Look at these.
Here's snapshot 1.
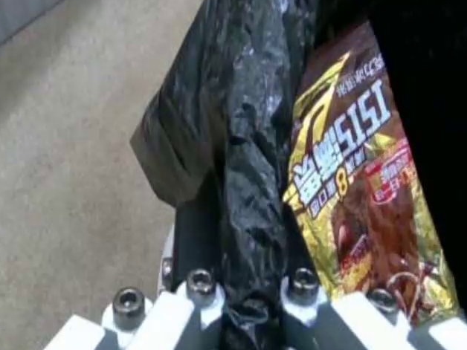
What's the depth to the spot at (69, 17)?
58.5 cm
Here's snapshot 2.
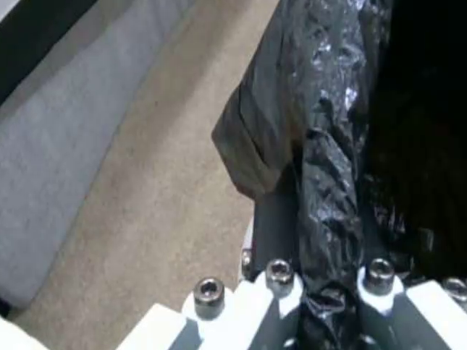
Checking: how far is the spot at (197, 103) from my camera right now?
62.3 cm
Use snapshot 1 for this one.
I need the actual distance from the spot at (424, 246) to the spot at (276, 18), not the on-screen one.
13.0 cm
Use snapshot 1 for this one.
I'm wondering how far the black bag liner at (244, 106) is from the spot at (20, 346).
37.5 cm
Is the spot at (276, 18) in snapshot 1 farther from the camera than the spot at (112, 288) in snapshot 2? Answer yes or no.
no
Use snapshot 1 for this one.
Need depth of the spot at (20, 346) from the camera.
36.1 cm
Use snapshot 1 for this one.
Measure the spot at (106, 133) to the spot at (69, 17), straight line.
20.2 cm
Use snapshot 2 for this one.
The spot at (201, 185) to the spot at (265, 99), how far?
41.9 cm
